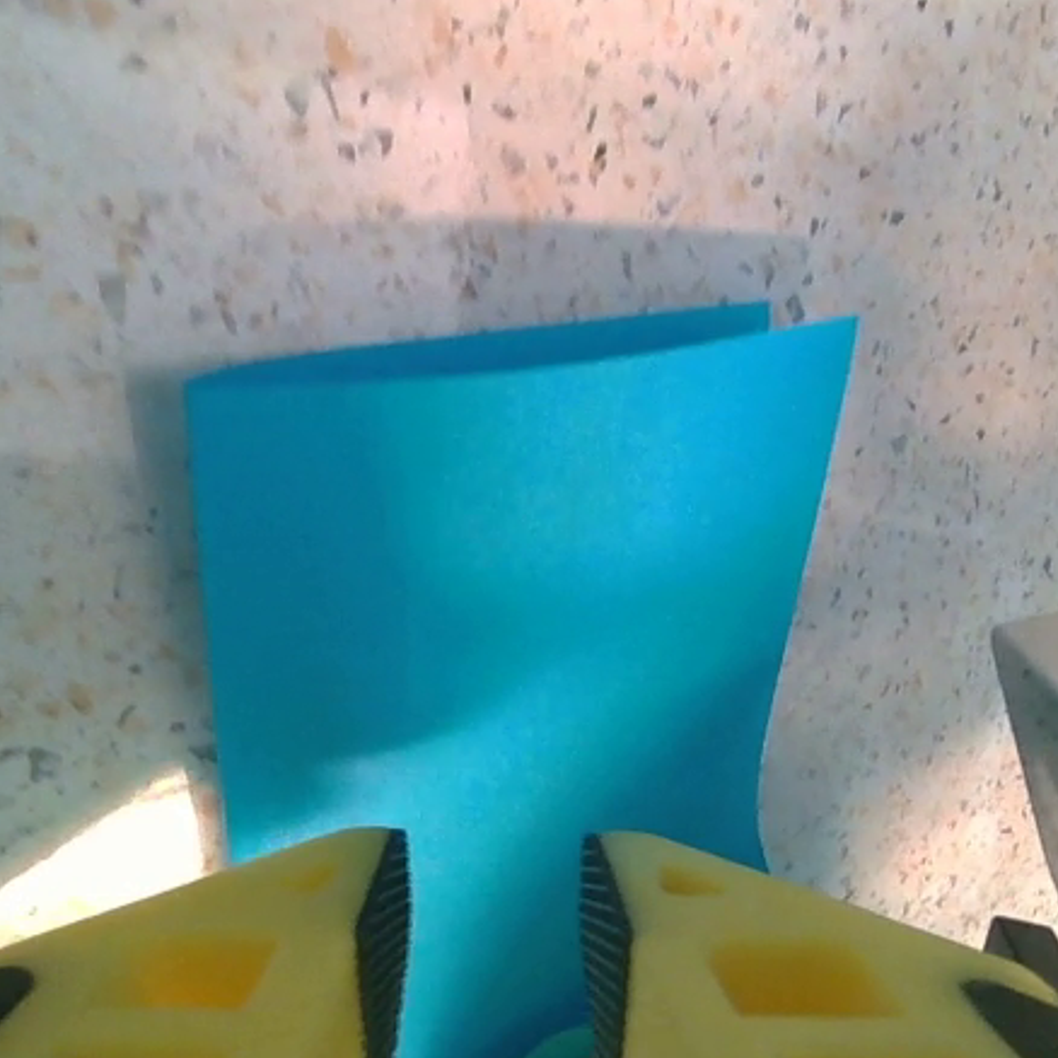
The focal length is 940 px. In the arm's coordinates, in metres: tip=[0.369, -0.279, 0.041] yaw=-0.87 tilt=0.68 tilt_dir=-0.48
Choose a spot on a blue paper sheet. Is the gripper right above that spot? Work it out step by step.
Blue paper sheet: pixel (508, 554)
Going straight down, the gripper lands at: (370, 773)
Gap right in the image ≈ 0.019 m
Gap up in the image ≈ 0.024 m
Image right, in the arm's axes = (cos(yaw), sin(yaw)) = (cos(-0.87), sin(-0.87)) = (0.645, -0.764)
Image up, in the arm's axes = (-sin(yaw), cos(yaw)) = (0.764, 0.645)
Move = gap right · image right + gap up · image up = 0.019 · (0.645, -0.764) + 0.024 · (0.764, 0.645) = (0.031, 0.001) m
Target = tip + move = (0.369, -0.279) + (0.031, 0.001) = (0.400, -0.278) m
Distance to move = √(0.031² + 0.001²) = 0.031 m
Lined up (within 0.02 m)? 0.031 ≥ 0.02, so no
